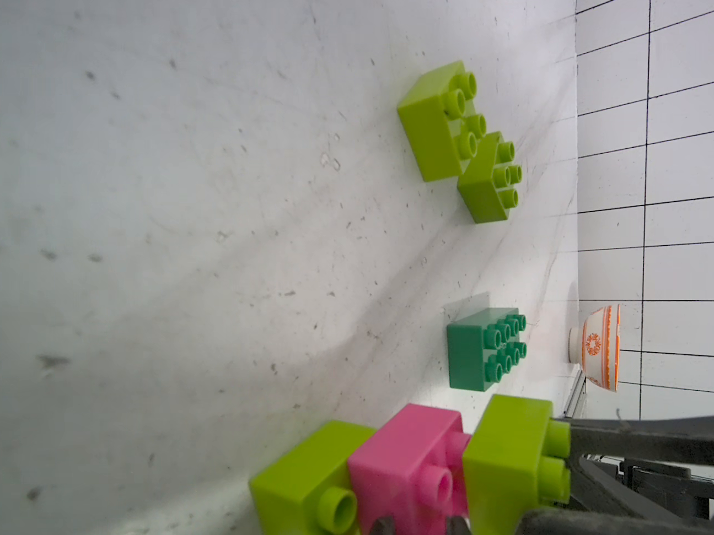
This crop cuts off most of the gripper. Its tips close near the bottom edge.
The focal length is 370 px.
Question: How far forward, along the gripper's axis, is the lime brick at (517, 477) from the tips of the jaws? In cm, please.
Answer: Estimated 0.6 cm.

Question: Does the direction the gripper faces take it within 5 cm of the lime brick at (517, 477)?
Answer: yes

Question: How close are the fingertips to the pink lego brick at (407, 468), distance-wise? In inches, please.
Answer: Approximately 0.7 in.

